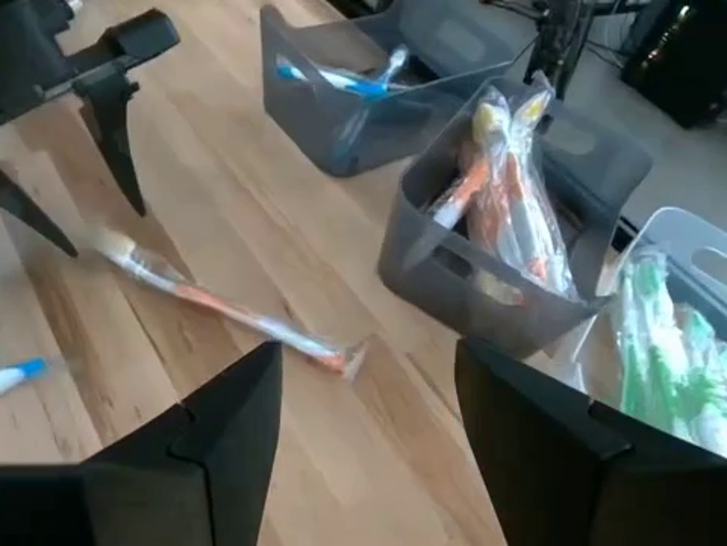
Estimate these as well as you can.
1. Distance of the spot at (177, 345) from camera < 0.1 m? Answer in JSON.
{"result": false}
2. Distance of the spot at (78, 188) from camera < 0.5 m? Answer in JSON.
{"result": true}
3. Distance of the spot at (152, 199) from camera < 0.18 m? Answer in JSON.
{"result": false}
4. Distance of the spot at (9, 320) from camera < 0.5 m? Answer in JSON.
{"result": true}
